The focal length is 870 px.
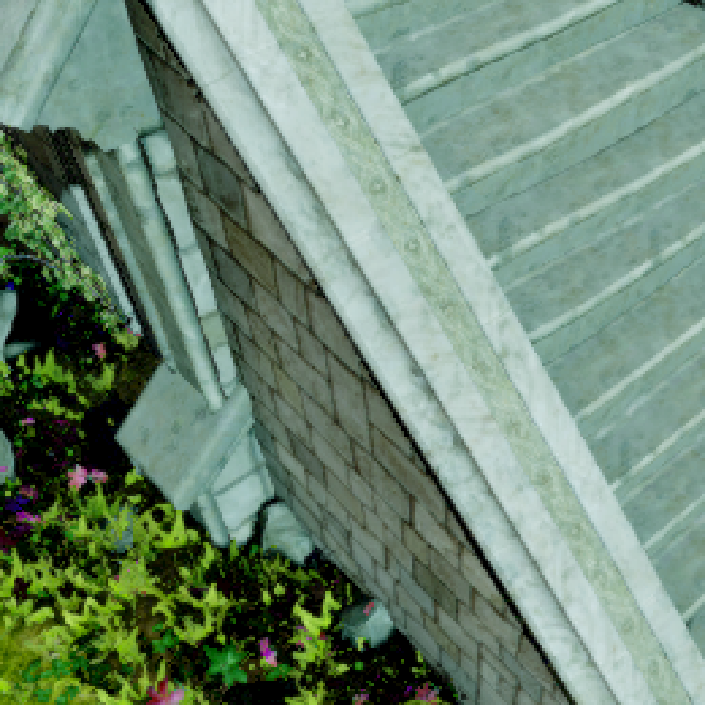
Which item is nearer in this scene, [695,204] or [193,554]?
[695,204]

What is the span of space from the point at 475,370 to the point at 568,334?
618mm

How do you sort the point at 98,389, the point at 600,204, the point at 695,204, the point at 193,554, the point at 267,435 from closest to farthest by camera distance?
the point at 600,204 → the point at 695,204 → the point at 267,435 → the point at 193,554 → the point at 98,389

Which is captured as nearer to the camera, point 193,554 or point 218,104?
point 218,104

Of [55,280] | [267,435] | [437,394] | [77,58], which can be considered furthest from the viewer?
[55,280]

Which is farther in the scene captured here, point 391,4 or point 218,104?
point 391,4

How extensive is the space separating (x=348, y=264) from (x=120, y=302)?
14.6 feet

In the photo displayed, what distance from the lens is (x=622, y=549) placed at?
3584mm

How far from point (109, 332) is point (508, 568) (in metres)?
4.80

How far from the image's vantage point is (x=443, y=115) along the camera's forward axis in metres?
4.05

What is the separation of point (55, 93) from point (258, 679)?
135 inches

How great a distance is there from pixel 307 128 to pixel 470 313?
0.88m

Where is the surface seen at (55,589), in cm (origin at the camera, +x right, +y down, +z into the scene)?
(-183, 154, 576)

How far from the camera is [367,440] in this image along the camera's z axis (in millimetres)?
4011

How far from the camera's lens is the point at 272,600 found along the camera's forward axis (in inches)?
223

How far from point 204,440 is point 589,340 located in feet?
7.78

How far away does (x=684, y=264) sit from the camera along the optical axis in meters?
4.30

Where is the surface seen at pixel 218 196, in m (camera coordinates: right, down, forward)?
(-0.51, -0.59, 3.97)

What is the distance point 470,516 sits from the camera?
3.57 meters

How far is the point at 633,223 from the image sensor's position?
4215 millimetres

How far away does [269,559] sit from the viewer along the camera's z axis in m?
5.91

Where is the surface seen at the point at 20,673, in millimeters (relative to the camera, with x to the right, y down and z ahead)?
(-1921, 1918, 5308)

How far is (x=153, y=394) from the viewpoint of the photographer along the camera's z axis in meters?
5.59
